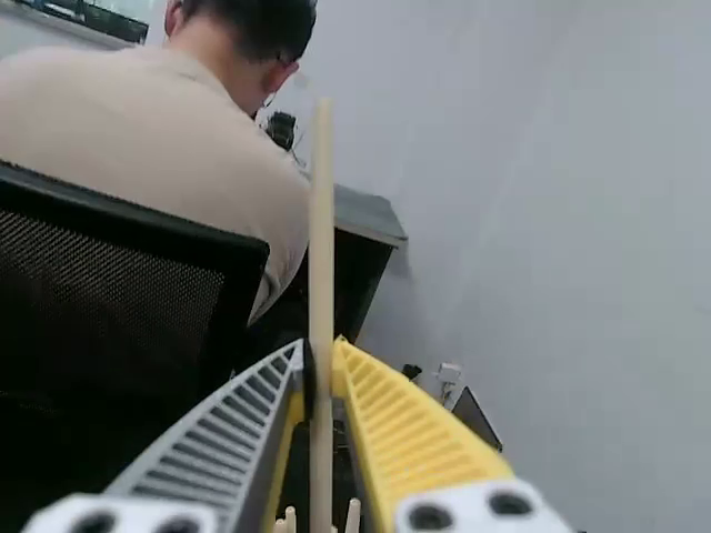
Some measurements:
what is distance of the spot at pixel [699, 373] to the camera 84.3 cm
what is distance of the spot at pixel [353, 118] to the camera 187.6 cm
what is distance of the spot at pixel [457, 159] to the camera 178.5 cm
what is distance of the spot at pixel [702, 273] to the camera 87.8 cm
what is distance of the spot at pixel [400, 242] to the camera 180.2 cm
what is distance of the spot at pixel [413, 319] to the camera 194.9 cm
